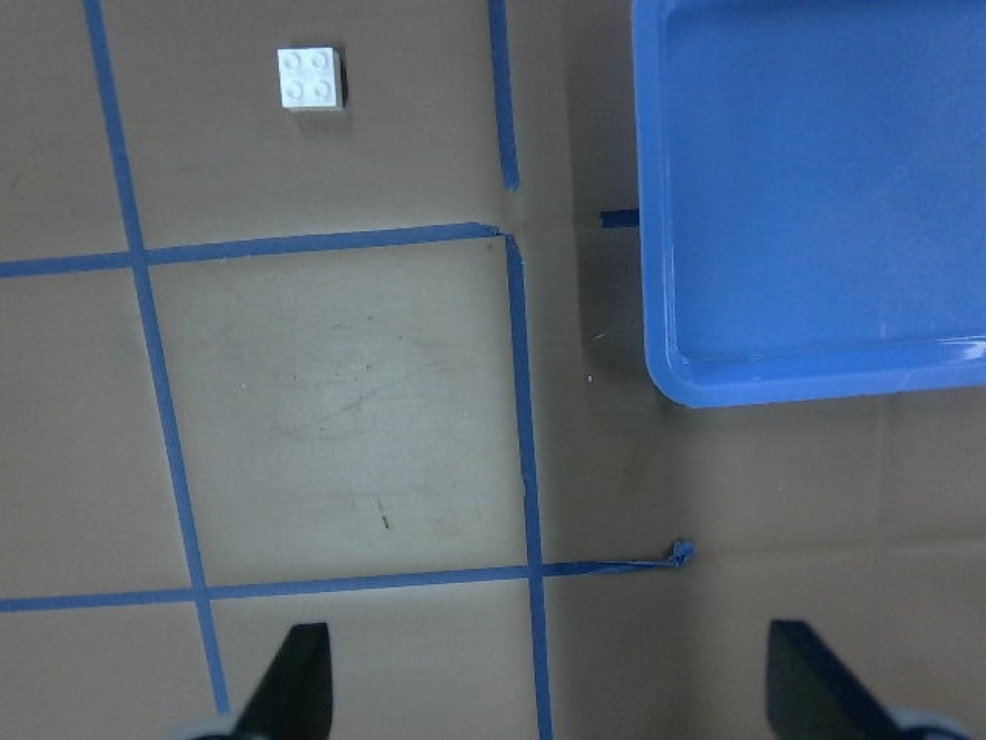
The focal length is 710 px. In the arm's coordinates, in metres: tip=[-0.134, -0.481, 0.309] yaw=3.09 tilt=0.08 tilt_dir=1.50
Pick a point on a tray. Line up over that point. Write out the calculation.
Tray: at (817, 185)
Going straight down, the gripper lands at: (519, 367)
Error right in the picture ≈ 0.186 m
Error up in the picture ≈ 0.113 m
Picture right, in the arm's axes = (cos(yaw), sin(yaw)) = (cos(3.09), sin(3.09)) = (-0.999, 0.052)
Picture up, in the arm's axes = (-sin(yaw), cos(yaw)) = (-0.052, -0.999)
Move = error right × picture right + error up × picture up = 0.186 × (-0.999, 0.052) + 0.113 × (-0.052, -0.999) = (-0.192, -0.103) m
Goal = tip + move = (-0.134, -0.481) + (-0.192, -0.103) = (-0.326, -0.584) m
Length of the move = √((-0.192)² + (-0.103)²) = 0.218 m
Lined up to begin with (within 0.02 m)? 0.218 ≥ 0.02, so no
